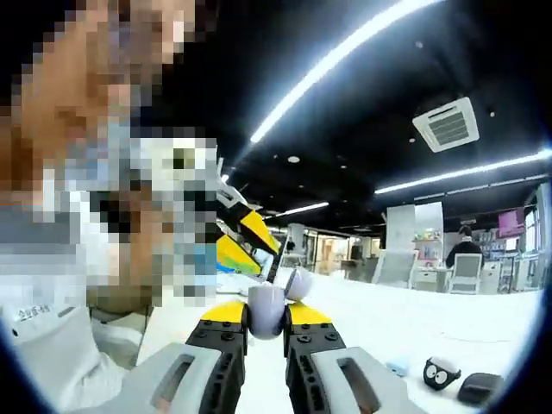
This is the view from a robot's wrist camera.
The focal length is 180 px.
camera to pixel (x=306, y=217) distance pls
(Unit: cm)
568.8 cm.

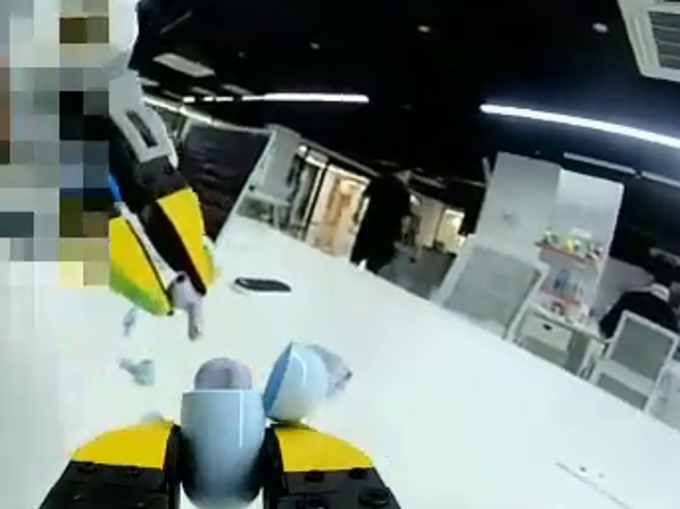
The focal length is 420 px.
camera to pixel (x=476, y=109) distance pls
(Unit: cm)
440.7 cm.

